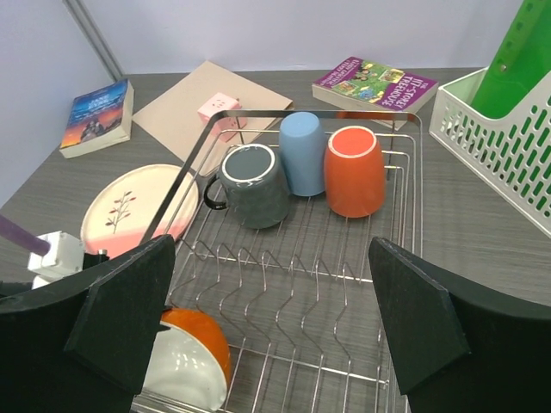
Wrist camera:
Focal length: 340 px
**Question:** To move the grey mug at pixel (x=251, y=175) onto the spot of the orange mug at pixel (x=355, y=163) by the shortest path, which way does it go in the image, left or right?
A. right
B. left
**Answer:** A

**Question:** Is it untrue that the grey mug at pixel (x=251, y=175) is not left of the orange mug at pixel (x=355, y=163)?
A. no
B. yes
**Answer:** B

